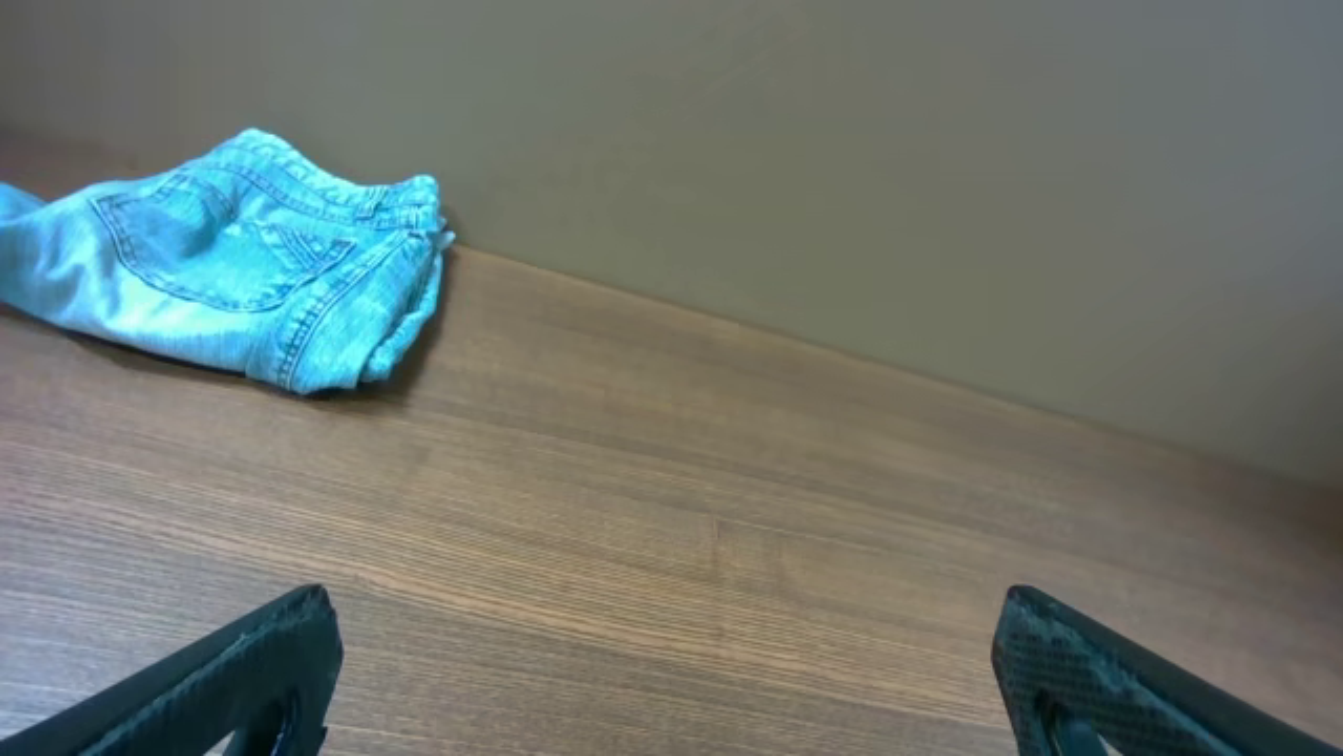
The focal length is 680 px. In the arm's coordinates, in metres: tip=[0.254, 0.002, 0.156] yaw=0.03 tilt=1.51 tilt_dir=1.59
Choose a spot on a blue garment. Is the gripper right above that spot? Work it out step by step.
Blue garment: at (248, 265)
Where the gripper would land: below the image
Gap right in the image ≈ -0.232 m
Gap up in the image ≈ 0.332 m
Image right, in the arm's axes = (cos(yaw), sin(yaw)) = (cos(0.03), sin(0.03)) = (1.000, 0.030)
Image up, in the arm's axes = (-sin(yaw), cos(yaw)) = (-0.030, 1.000)
Move = gap right × image right + gap up × image up = -0.232 × (1.000, 0.030) + 0.332 × (-0.030, 1.000) = (-0.242, 0.325) m
New position = tip + move = (0.254, 0.002) + (-0.242, 0.325) = (0.012, 0.327) m
Length of the move = √((-0.242)² + 0.325²) = 0.405 m
Lined up (within 0.02 m)? 0.405 ≥ 0.02, so no
